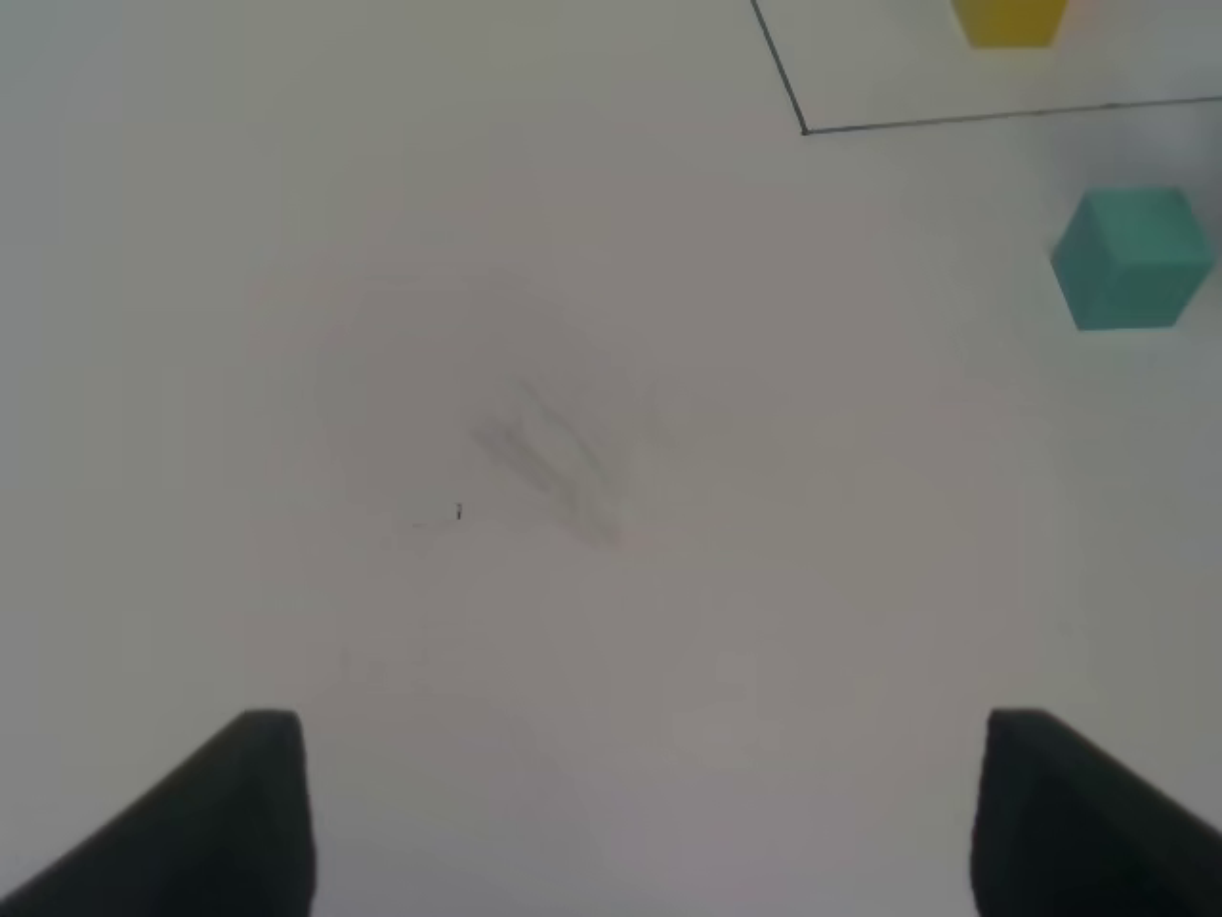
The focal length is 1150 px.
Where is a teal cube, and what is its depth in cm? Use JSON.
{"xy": [1135, 256], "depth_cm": 44.6}
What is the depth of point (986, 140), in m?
0.538
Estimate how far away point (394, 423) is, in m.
0.426
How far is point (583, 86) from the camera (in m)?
0.542
